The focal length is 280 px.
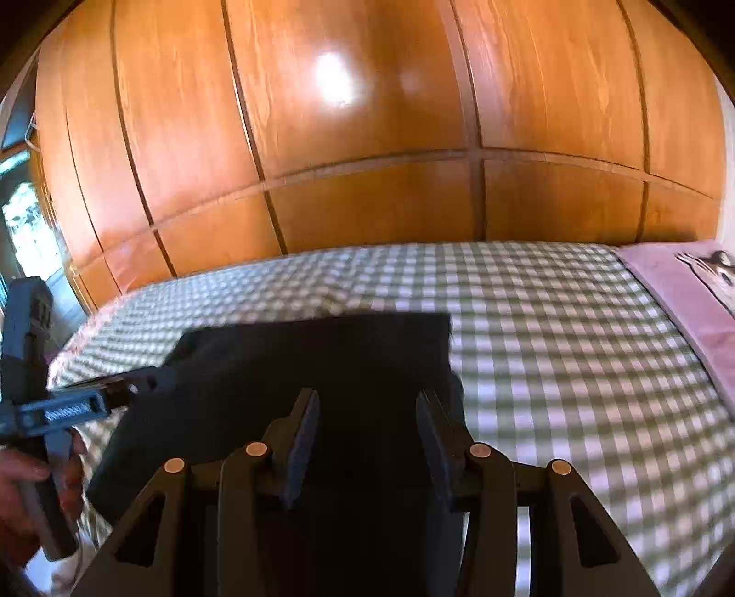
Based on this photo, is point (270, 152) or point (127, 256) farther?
point (127, 256)

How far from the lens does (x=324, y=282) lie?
418 mm

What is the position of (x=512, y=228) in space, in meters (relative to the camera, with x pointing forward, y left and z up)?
(0.440, -0.266, 0.163)

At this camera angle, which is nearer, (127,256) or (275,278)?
(275,278)

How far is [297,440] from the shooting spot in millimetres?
85

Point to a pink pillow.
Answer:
(688, 302)

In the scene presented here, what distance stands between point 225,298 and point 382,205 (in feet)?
1.069

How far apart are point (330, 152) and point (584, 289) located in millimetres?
447

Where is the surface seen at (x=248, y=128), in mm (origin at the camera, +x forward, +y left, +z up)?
(403, 215, 353)

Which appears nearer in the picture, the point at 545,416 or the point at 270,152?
the point at 545,416

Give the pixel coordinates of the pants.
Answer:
(322,349)

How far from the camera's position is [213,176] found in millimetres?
469

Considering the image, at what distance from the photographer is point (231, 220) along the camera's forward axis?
530 millimetres

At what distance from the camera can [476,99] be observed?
0.319m

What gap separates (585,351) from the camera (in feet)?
0.712

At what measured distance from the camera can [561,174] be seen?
0.355 m

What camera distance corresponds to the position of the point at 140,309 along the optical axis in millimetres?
561

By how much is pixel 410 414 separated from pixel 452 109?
438mm

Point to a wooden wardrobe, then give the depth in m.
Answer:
(367,137), 0.396 m

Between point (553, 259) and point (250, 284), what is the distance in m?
0.515
